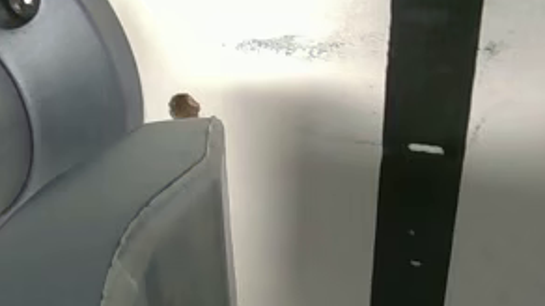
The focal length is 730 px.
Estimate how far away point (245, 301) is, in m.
0.22
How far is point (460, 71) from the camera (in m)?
0.17
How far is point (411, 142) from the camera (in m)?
0.18
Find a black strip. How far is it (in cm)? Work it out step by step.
Position in the image: (437, 62)
Edge pixels: (387, 57), (474, 67)
Size in the image = sqrt((474 - 387)^2 + (67 - 57)^2) = 88 px
Real size: about 2.0 cm
Depth = focal length * real size / size in the image = 730 * 2.0 / 88 = 16.6 cm
